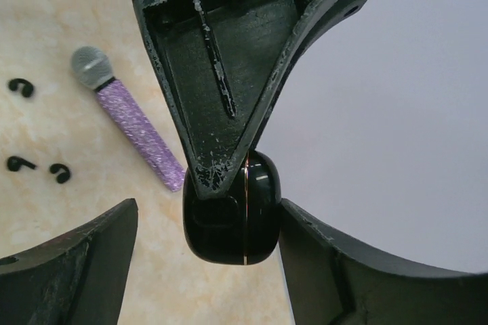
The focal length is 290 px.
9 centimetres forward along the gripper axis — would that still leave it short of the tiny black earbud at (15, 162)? yes
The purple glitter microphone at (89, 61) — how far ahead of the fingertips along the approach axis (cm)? 25.8 centimetres
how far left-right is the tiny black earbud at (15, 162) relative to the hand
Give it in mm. left by 220 millimetres
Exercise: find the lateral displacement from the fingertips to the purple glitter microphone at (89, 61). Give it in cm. left by 15.4 centimetres
